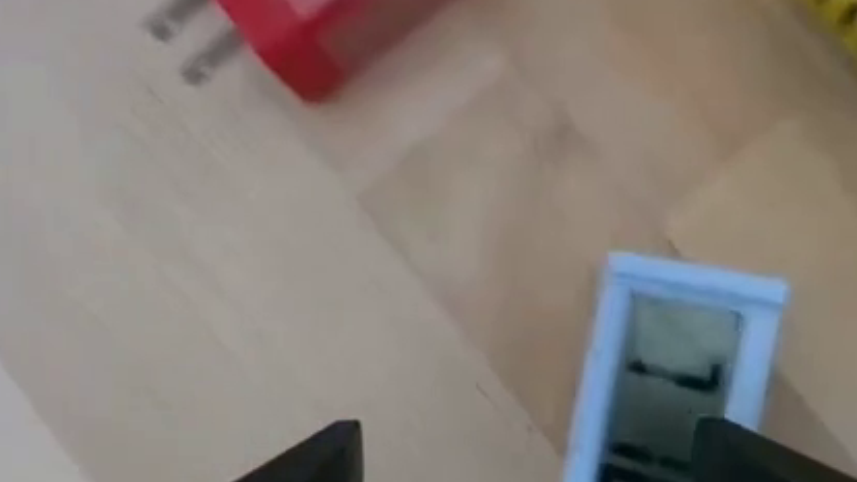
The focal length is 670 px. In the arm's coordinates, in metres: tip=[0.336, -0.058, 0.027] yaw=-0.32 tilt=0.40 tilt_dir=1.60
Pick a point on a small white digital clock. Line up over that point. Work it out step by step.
Small white digital clock: at (663, 433)
Where the gripper would land: (546, 421)
Offset right in the picture ≈ 0.023 m
Offset up in the picture ≈ -0.001 m
Picture right, in the arm's axes = (cos(yaw), sin(yaw)) = (cos(-0.32), sin(-0.32)) = (0.949, -0.315)
Picture up, in the arm's axes = (-sin(yaw), cos(yaw)) = (0.315, 0.949)
Move = offset right · picture right + offset up · picture up = 0.023 · (0.949, -0.315) + (-0.001) · (0.315, 0.949) = (0.022, -0.008) m
New position = tip + move = (0.336, -0.058) + (0.022, -0.008) = (0.358, -0.066) m
Length of the move = √(0.022² + (-0.008)²) = 0.023 m
Lined up to begin with (within 0.02 m)? 0.023 ≥ 0.02, so no
